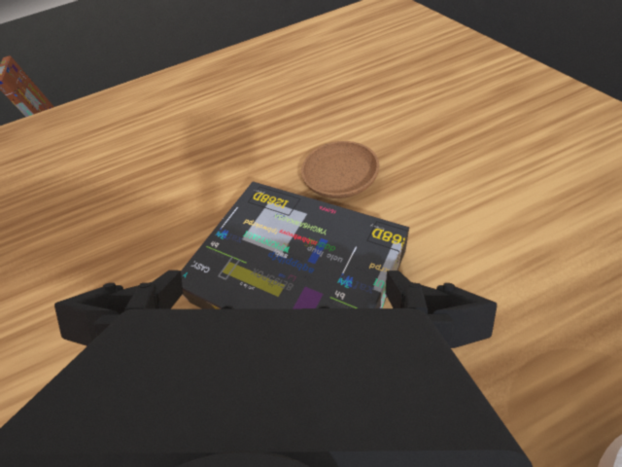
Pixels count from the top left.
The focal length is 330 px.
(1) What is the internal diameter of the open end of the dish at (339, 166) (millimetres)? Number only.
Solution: 57
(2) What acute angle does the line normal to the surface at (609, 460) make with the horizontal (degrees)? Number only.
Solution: 3
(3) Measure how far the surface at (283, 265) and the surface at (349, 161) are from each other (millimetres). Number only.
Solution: 122
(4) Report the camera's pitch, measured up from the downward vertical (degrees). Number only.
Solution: 37
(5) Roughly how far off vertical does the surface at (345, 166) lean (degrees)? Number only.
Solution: 90
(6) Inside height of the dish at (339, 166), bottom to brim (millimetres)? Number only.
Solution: 8
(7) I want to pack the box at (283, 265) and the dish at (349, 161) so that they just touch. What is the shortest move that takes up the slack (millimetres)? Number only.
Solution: 20
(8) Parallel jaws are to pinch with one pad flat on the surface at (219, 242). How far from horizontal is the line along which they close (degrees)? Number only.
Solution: 90
